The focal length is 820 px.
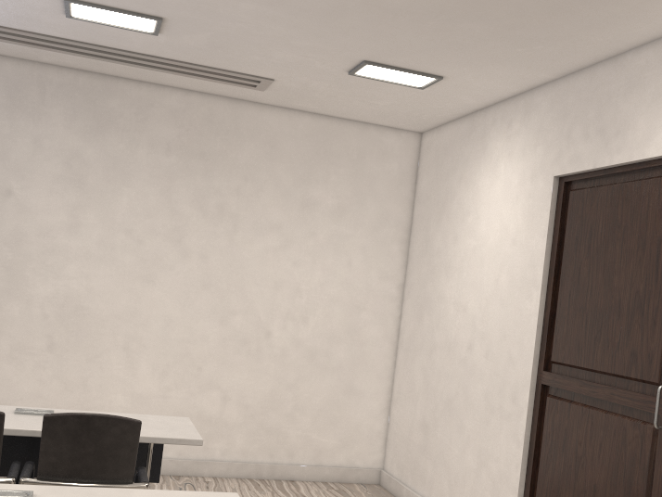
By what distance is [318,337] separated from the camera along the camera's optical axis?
659 centimetres

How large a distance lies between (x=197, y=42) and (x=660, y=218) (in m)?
2.86

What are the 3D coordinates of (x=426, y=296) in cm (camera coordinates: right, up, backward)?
(74, -37, -634)

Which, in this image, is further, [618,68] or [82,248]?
[82,248]

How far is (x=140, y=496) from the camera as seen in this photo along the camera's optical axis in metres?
2.68

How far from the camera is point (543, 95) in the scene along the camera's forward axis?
5.00m

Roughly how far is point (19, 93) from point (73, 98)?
0.37 meters

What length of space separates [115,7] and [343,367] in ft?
10.9

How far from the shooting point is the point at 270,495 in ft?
19.5

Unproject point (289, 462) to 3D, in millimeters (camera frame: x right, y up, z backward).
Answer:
(-329, -1706, -6510)

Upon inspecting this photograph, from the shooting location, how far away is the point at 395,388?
264 inches

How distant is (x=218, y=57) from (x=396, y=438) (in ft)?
10.6

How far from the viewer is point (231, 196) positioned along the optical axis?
642cm

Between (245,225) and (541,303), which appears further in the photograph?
(245,225)

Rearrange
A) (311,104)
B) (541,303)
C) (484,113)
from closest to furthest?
(541,303), (484,113), (311,104)

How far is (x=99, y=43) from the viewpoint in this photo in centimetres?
534

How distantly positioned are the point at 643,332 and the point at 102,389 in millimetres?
3965

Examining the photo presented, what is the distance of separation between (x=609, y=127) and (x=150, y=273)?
139 inches

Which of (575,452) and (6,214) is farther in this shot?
(6,214)

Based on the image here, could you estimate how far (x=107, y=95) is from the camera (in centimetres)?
618

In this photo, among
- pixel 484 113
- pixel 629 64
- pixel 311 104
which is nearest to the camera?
pixel 629 64

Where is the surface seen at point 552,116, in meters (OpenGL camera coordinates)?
(1.31, 0.78, -4.87)

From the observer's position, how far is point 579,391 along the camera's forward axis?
4.28 m
